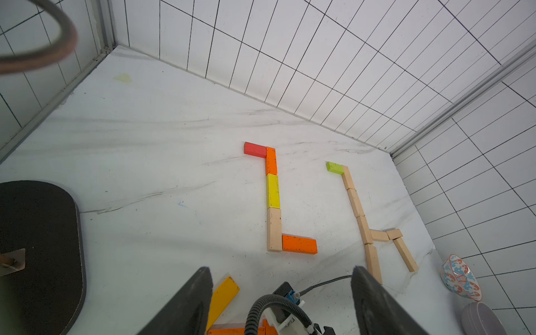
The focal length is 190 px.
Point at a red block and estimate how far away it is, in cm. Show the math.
Position in the image: (252, 149)
Edge pixels: (244, 147), (266, 152)
Apparent size = √((266 - 244)² + (152 - 147)²) = 23 px
True size ≈ 6.2 cm
Distance from the camera = focal length · true size / apparent size = 190 · 6.2 / 23 = 51.2 cm
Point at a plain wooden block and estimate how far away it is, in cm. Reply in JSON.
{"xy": [412, 265], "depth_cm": 55.6}
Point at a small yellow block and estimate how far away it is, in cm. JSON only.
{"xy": [224, 294], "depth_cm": 30.5}
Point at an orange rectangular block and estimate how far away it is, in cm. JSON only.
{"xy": [294, 243], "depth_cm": 41.7}
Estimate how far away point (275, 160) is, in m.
0.52
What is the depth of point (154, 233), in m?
0.32
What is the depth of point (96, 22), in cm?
46.9
